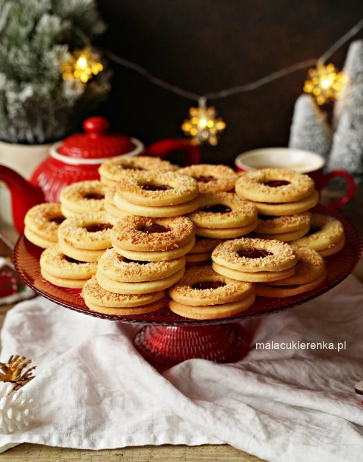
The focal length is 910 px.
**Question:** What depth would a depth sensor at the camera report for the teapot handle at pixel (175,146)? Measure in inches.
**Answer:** 38.0 in

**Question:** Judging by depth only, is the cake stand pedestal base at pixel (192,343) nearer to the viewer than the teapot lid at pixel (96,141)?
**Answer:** Yes

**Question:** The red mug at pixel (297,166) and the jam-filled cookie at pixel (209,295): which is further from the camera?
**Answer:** The red mug

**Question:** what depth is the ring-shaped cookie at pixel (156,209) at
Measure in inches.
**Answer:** 28.6 in

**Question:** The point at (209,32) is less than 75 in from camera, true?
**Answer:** Yes

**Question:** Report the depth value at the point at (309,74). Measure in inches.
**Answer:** 42.6 in

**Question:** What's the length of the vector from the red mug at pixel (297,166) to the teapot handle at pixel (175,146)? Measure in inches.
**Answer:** 5.4 in

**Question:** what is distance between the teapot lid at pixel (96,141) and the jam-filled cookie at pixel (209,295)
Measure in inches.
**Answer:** 11.4 in

